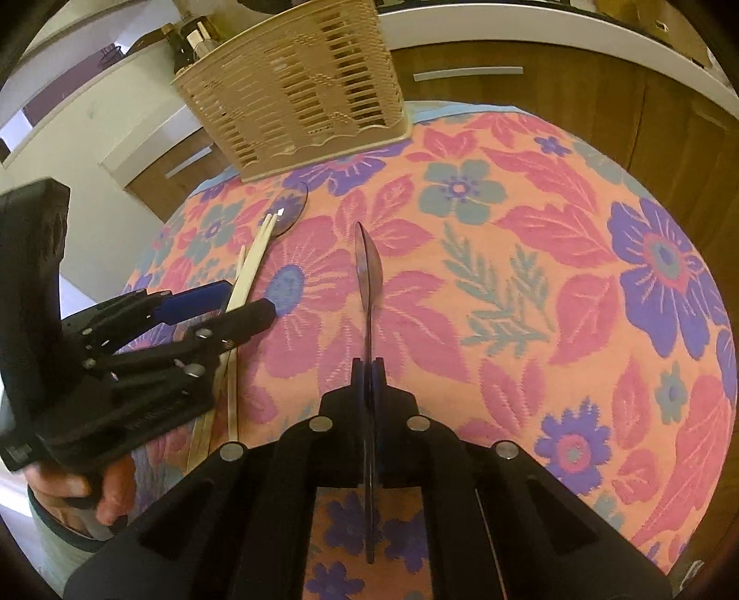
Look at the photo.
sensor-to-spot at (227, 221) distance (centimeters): 24.4
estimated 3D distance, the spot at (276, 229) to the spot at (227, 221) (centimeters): 7.6
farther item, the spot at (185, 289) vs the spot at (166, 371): spot at (185, 289)
